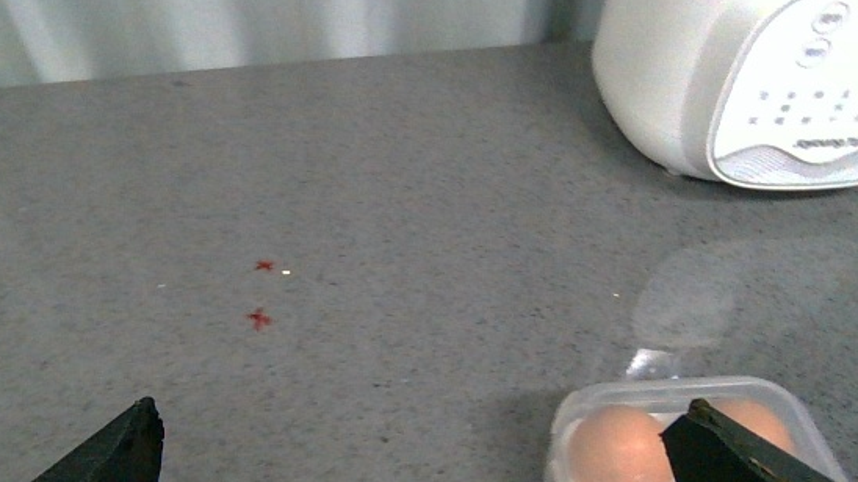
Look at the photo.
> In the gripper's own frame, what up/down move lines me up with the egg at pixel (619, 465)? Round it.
Go 11 centimeters down.
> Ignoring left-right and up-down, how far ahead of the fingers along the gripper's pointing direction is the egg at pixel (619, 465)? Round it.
10 centimeters in the pointing direction.
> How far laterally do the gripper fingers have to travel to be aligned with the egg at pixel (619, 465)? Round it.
My estimate is 9 centimeters to the right.
